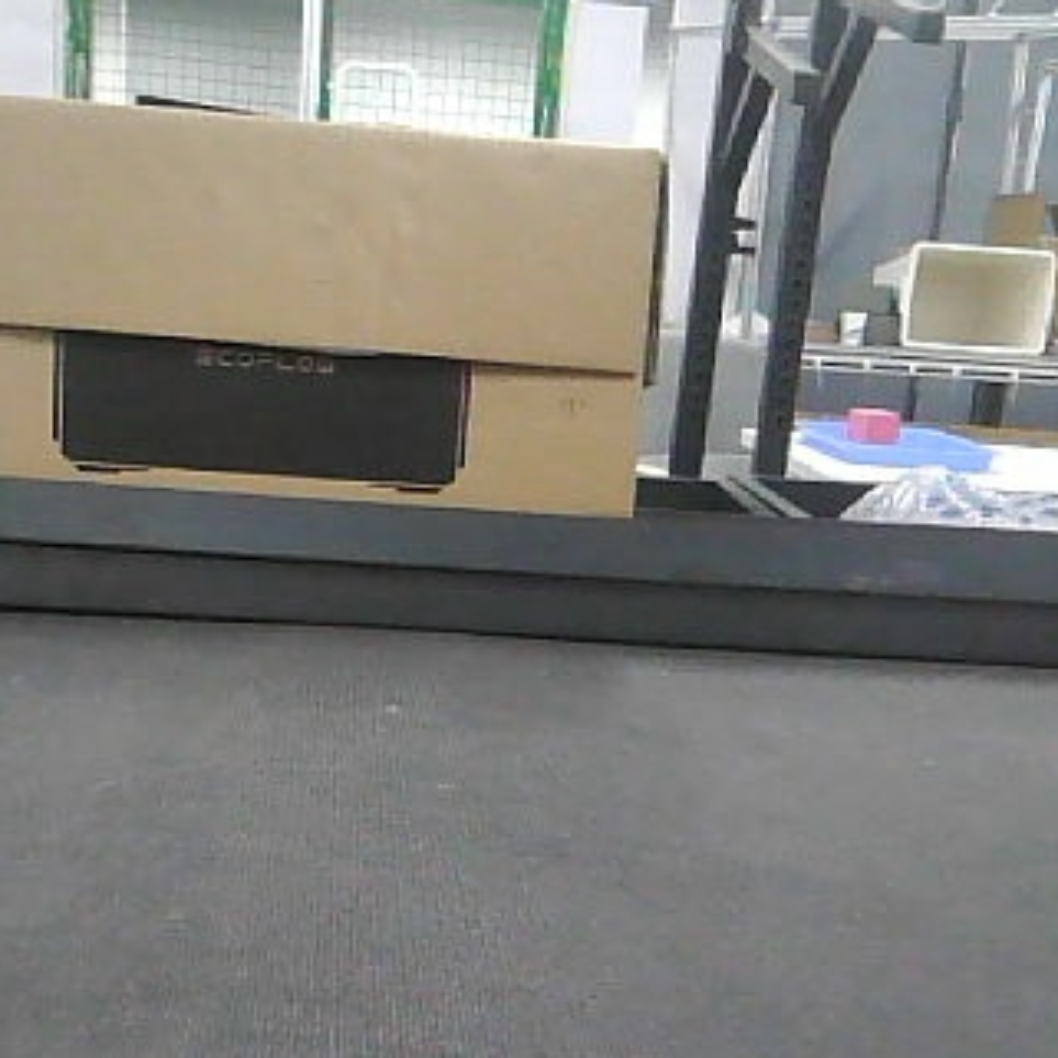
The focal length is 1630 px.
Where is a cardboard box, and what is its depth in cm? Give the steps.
Location: (140, 294)
Opposite edges: (238, 491), (265, 119)
Span in pixels = sqrt((265 - 238)^2 + (491 - 119)^2) = 373 px
Actual span ≈ 21.0 cm
Depth = focal length * actual span / span in pixels = 1630 * 21.0 / 373 = 91.8 cm
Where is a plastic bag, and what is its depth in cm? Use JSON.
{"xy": [937, 499], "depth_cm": 172.7}
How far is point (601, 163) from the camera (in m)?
0.936
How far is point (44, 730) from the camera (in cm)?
75.2
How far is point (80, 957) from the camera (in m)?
0.529
